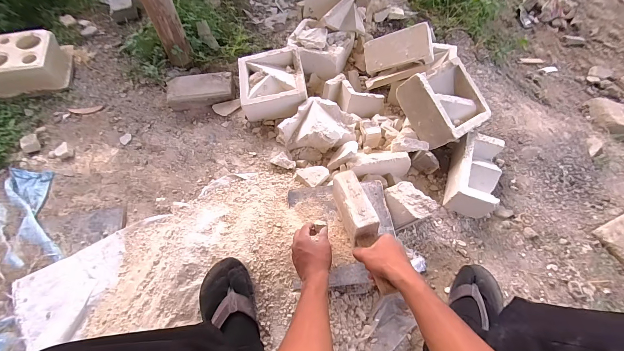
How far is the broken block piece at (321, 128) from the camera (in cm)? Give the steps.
Endpoints: (277, 125), (355, 125)
Physical span ≈ 23.2 cm
Span in the image = 355 - 277 = 78 px
Focal length ≈ 280 px
Distance = focal length * physical span / span in the image = 280 * 23.2 / 78 = 83.3 cm
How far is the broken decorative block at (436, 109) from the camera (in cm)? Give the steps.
Endpoints: (416, 73), (456, 140)
Physical span ≈ 22.4 cm
Span in the image = sqrt((456 - 416)^2 + (140 - 73)^2) = 78 px
Distance = focal length * physical span / span in the image = 280 * 22.4 / 78 = 80.4 cm
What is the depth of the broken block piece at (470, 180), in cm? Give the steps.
Endpoints: (484, 134), (467, 216)
Physical span ≈ 22.5 cm
Span in the image = sqrt((484 - 467)^2 + (216 - 134)^2) = 84 px
Distance = focal length * physical span / span in the image = 280 * 22.5 / 84 = 75.0 cm
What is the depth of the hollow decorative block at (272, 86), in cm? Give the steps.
Endpoints: (274, 49), (274, 119)
Physical span ≈ 22.9 cm
Span in the image = 119 - 49 = 70 px
Distance = focal length * physical span / span in the image = 280 * 22.9 / 70 = 91.6 cm
